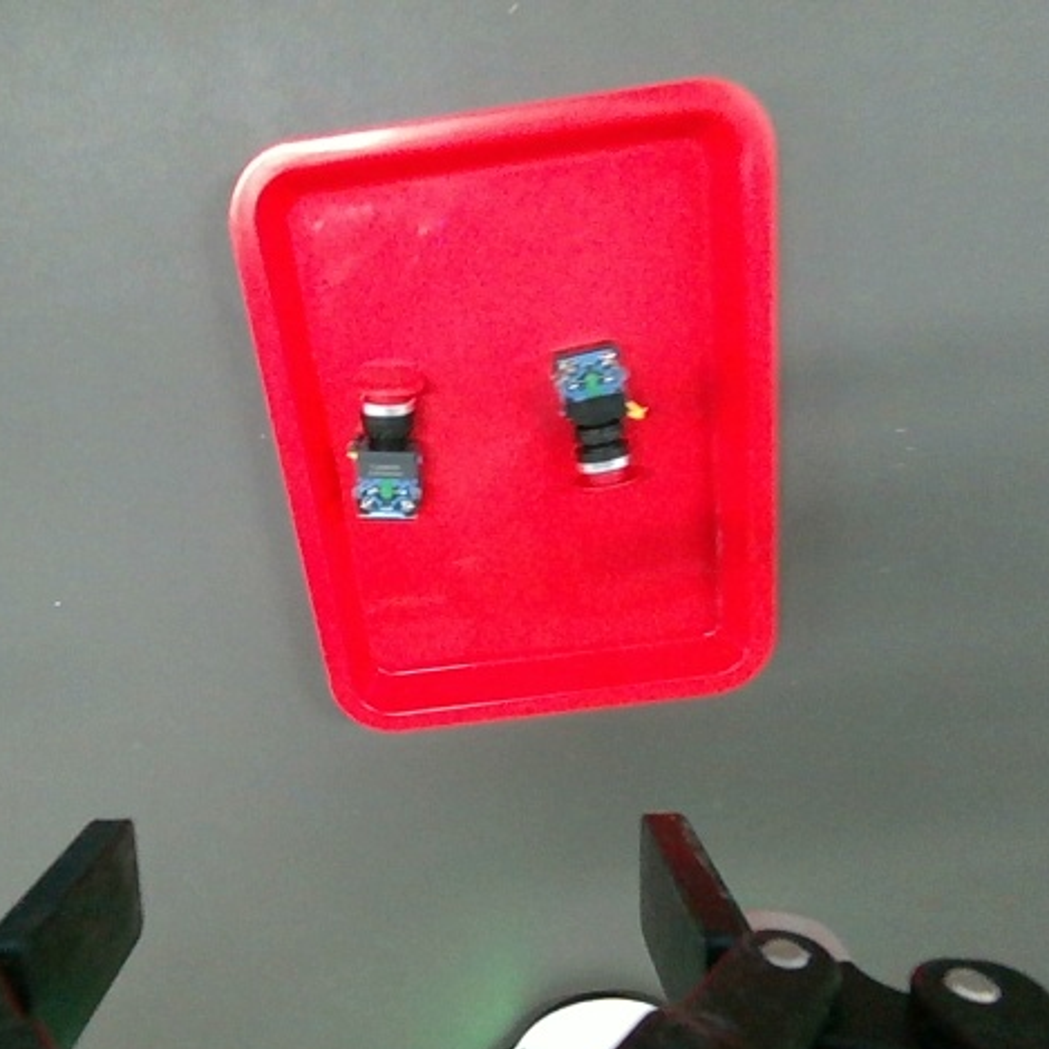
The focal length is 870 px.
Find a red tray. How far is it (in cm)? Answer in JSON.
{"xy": [464, 247], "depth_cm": 45.3}
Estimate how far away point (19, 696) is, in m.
0.557
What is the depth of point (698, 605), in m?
0.530
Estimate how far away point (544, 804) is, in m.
0.587
